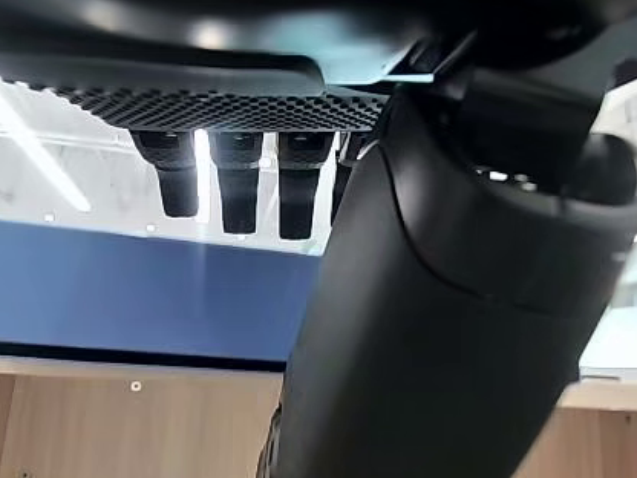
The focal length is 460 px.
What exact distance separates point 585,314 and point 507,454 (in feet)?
0.080

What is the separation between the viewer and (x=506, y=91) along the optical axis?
0.053m

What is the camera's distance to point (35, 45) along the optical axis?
5.0 centimetres

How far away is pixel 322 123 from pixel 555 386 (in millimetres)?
57

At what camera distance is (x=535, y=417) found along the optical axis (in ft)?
0.225

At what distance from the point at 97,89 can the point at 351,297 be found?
47 mm

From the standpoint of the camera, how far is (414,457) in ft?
0.237

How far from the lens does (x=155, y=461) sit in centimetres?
41.8

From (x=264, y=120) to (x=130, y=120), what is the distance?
25mm

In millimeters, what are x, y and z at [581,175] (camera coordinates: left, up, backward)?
(-32, 8, -60)

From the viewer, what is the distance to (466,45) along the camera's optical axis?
0.054 meters

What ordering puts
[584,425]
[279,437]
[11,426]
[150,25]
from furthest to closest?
[584,425]
[11,426]
[279,437]
[150,25]

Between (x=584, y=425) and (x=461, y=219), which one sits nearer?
(x=461, y=219)

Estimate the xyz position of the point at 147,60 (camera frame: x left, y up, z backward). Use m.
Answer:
(0.021, 0.021, -0.053)

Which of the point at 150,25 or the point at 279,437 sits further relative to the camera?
the point at 279,437

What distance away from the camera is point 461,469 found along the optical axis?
0.073 m

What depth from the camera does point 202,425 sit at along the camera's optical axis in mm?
416

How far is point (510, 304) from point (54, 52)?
0.206 feet

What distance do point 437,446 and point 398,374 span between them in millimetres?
15

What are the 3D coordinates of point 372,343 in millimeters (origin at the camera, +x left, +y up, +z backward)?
(-7, -14, -64)

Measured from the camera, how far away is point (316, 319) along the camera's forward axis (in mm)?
75

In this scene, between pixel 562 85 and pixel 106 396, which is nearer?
pixel 562 85

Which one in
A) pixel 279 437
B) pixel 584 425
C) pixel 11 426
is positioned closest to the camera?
pixel 279 437
